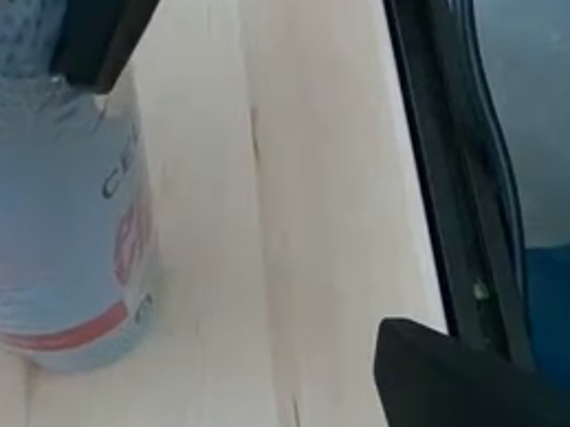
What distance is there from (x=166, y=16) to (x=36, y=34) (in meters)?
0.185

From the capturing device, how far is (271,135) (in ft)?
0.804

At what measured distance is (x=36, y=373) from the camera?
0.200 metres

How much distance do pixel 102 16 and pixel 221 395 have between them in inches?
5.69

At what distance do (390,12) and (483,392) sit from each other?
208mm

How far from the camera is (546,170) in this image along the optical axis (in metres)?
1.229

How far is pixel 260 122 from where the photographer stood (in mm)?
247

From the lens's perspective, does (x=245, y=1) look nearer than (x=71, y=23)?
No

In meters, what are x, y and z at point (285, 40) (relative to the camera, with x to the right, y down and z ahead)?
(-0.001, -0.062, 0.262)

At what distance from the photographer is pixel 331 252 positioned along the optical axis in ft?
0.753

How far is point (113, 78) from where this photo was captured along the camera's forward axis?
3.60 inches

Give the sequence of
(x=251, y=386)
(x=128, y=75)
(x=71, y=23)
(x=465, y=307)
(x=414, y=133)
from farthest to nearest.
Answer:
(x=414, y=133), (x=465, y=307), (x=251, y=386), (x=128, y=75), (x=71, y=23)

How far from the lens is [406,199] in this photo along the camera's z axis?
9.48 inches

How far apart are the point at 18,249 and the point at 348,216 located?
0.133 metres

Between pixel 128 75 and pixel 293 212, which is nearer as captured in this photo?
pixel 128 75

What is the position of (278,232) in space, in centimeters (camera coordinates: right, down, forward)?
(-0.3, 0.6, 23.0)

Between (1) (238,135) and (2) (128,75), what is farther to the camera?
(1) (238,135)

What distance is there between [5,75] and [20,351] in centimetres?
11.4

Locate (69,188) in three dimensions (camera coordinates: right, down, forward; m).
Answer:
(-0.036, -0.004, 0.114)

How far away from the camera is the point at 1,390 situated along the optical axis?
0.197 metres

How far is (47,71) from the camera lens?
3.52 inches

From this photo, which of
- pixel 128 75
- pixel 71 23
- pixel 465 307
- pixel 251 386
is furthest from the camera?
pixel 465 307
